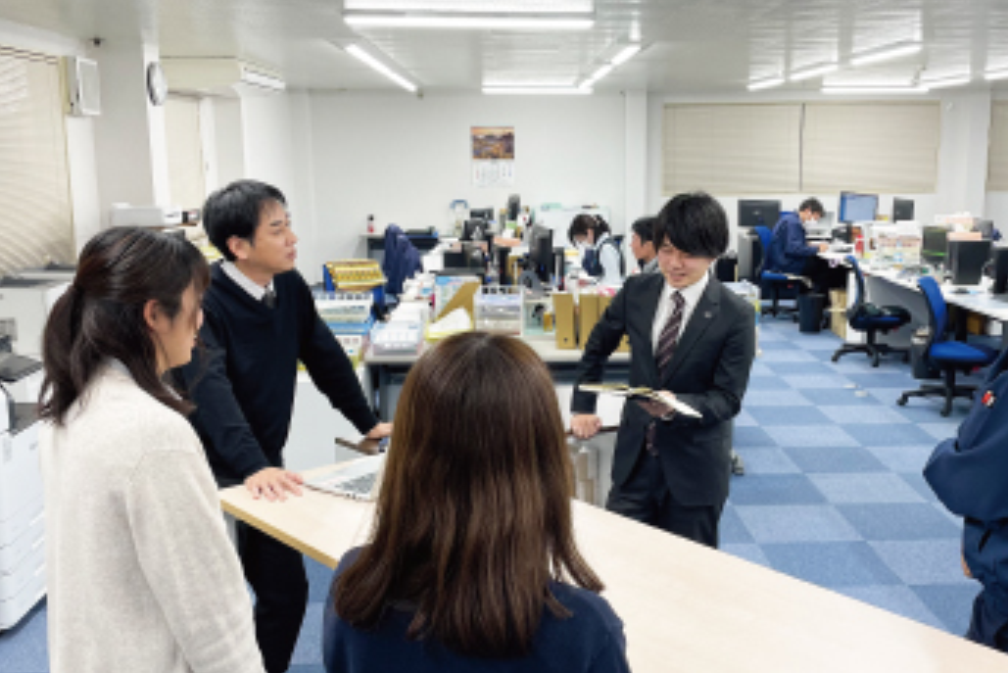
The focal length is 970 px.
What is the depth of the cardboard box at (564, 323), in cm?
504.7
